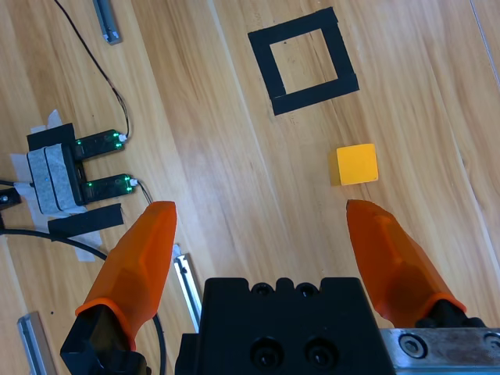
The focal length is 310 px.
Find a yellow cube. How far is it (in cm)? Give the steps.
Pixel: (358, 168)
Endpoints: (338, 166), (377, 161)
Apparent size = √((377 − 338)² + (166 − 161)²) = 39 px
Physical size ≈ 4.0 cm
Distance = focal length × physical size / apparent size = 310 × 4.0 / 39 = 31.8 cm
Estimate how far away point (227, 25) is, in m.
0.354
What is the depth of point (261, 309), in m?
0.074
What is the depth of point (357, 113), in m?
0.351
